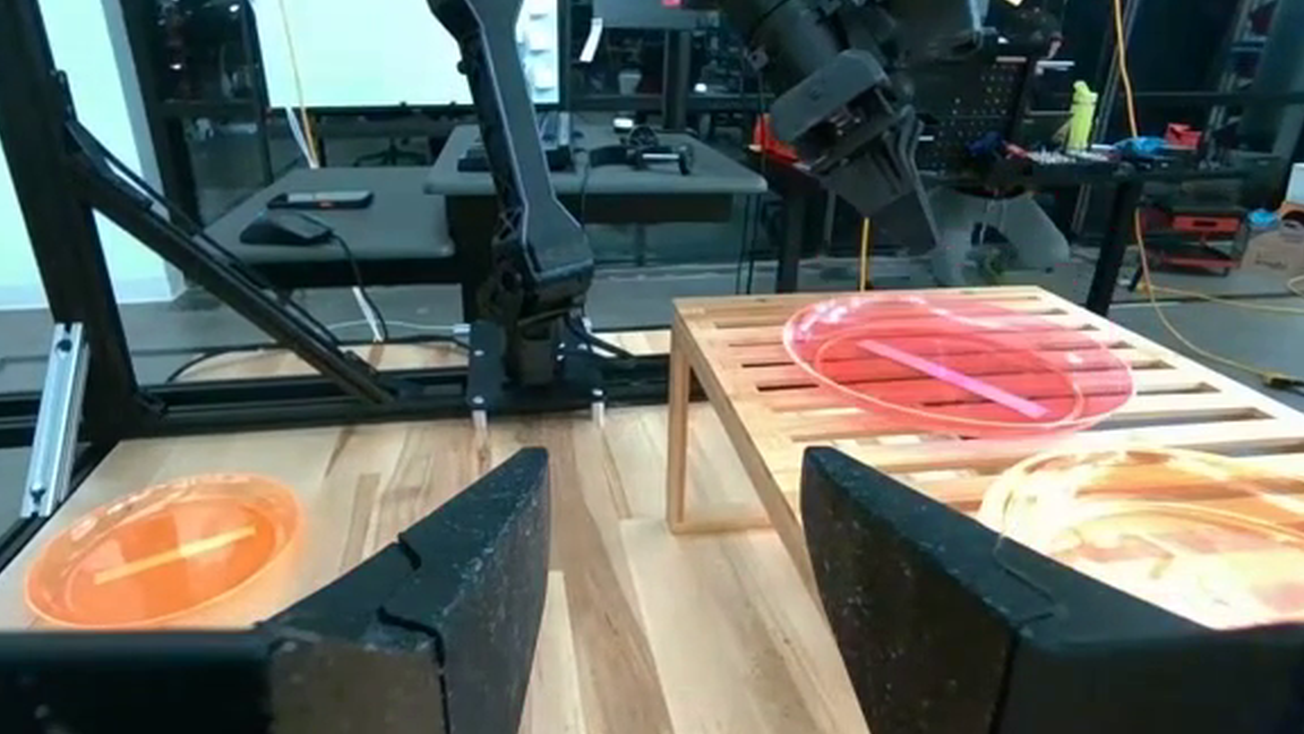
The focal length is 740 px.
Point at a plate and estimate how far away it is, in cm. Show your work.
Location: (961, 363)
Edges: (791, 356), (1130, 376)
Size in the image = sqrt((1130 - 791)**2 + (376 - 356)**2) = 340 px
Physical size ~ 15.7 cm
Distance from the camera = focal length * physical size / size in the image = 740 * 15.7 / 340 = 34.2 cm
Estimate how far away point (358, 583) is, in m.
0.065
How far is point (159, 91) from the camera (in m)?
2.992
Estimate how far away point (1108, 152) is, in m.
2.565
